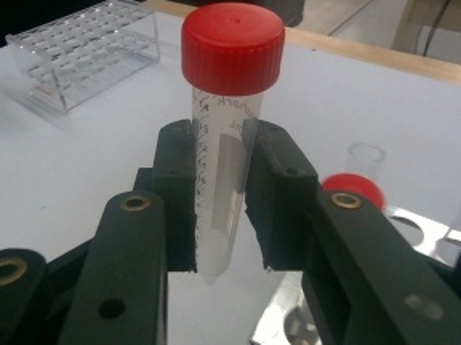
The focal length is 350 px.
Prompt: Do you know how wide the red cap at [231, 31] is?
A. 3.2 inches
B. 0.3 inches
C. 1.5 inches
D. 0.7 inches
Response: D

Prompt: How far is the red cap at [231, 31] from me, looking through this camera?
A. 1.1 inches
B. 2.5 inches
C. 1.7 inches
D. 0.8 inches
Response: B

